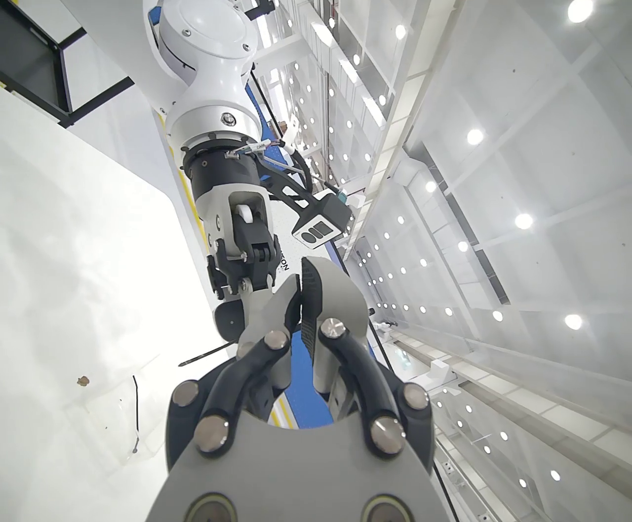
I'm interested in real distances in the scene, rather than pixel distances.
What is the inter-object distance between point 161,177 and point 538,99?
10.695ft

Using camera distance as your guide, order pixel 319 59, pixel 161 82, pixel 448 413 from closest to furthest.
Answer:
pixel 161 82 → pixel 319 59 → pixel 448 413

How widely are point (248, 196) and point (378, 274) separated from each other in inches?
226.17

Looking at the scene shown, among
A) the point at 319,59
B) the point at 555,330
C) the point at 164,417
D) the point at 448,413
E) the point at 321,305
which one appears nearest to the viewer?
the point at 321,305

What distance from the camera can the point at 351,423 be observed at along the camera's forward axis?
0.06 meters

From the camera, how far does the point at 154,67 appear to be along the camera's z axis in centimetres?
17.2

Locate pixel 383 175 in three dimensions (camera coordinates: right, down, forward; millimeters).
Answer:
(1258, -1276, 4248)

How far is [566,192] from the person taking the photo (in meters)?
2.09

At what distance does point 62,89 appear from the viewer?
24.28 inches

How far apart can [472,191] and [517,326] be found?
6.051ft

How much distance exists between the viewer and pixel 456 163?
3098 mm

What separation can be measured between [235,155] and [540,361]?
4113 millimetres

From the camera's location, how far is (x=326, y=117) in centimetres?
500.3

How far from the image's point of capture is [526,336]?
2.92 m

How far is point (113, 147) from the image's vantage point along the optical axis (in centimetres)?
136.0

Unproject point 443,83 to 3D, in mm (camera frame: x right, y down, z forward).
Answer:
(1593, -1995, 2856)

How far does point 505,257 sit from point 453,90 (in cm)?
209.3

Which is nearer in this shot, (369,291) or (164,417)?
(164,417)

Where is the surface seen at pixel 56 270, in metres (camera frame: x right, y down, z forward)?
(-0.313, 0.028, 0.279)

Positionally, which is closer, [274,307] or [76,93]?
[274,307]

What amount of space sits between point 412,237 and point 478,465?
13.673 feet

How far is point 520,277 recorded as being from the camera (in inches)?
108.67

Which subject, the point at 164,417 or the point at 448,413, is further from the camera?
the point at 448,413
